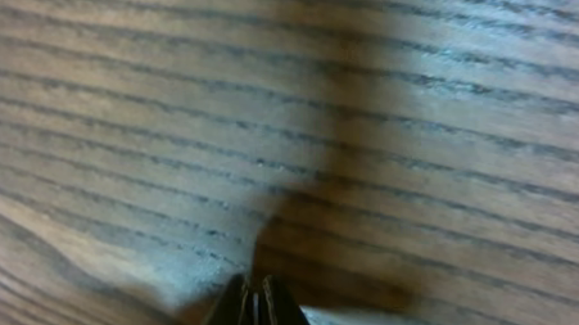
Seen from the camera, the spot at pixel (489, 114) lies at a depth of 0.087 m.
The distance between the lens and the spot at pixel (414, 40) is 0.085 m.
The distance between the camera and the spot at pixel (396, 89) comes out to 0.088 m.
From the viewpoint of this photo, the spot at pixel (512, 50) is 0.083 m away.
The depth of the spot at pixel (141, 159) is 0.098 m.
